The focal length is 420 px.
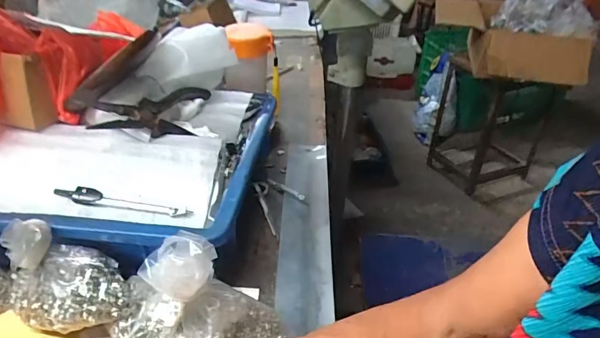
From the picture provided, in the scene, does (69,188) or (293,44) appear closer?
(69,188)

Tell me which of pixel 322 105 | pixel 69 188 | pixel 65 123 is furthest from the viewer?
pixel 322 105

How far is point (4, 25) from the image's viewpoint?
379 mm

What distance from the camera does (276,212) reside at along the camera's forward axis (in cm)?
49.0

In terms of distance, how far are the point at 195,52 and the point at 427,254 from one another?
3.138 feet

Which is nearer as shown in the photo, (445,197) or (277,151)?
(277,151)

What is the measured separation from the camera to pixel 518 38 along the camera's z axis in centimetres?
130.6

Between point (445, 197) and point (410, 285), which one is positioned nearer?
point (410, 285)

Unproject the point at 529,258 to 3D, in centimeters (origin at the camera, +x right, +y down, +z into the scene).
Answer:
(13.9, 5.4, 25.7)

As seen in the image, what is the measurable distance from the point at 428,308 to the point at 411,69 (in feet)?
7.539

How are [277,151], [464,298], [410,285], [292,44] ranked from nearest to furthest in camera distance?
[464,298], [277,151], [292,44], [410,285]

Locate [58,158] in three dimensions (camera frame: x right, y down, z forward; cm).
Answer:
(-22.1, -1.0, 38.9)

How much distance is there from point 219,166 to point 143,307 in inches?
5.67

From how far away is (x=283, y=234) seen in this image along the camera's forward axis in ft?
1.454

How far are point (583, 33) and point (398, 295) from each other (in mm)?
947

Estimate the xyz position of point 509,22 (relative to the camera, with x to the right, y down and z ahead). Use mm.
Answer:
(728, -507, 1474)

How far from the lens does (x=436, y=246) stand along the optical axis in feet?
4.013

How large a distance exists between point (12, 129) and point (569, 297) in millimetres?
475

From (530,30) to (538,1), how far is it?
197 mm

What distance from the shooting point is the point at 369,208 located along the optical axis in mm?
1500

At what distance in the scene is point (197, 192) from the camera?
0.369 m

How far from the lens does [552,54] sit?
4.573 feet

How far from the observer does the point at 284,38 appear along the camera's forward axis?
1.061 meters
